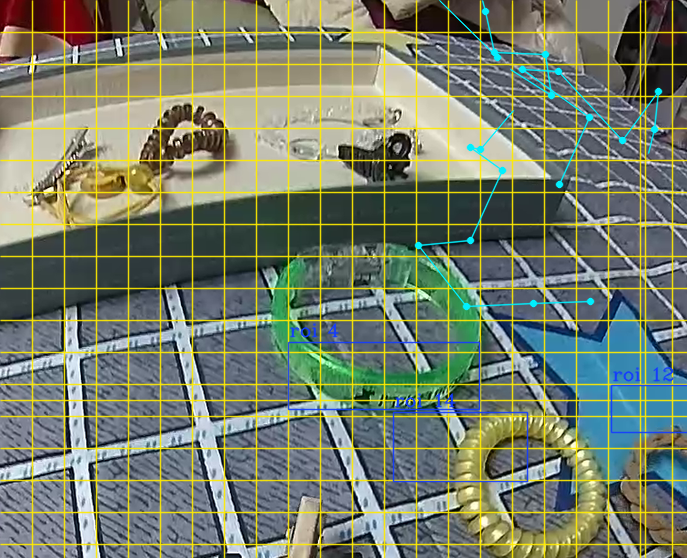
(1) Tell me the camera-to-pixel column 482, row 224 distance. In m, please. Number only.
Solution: 0.257
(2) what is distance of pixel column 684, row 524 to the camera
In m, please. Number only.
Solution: 0.158
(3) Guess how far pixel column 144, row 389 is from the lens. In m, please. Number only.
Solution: 0.170
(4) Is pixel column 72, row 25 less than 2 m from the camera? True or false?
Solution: true
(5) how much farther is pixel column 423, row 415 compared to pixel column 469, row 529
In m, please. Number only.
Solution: 0.032
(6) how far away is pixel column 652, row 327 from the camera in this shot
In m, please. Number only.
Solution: 0.241
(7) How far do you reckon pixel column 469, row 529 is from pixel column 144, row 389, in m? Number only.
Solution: 0.110
